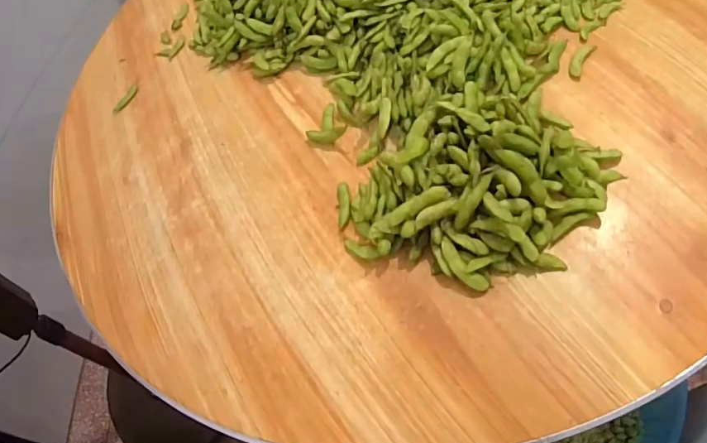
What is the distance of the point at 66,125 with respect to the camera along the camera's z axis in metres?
0.71

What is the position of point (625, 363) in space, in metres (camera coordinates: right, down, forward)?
(0.204, 0.113, 0.340)

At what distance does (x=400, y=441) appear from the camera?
14.42 inches

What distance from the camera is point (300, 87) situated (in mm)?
582

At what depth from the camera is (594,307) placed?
0.37m

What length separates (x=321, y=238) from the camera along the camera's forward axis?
0.47 m

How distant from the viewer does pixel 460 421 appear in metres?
0.36

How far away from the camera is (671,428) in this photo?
42.0 centimetres

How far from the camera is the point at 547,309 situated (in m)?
0.38

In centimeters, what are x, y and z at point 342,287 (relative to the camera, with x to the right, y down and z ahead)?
(-1.0, 5.7, 44.1)

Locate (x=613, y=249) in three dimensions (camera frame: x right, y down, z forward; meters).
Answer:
(0.218, 0.025, 0.388)

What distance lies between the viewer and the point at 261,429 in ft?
1.32
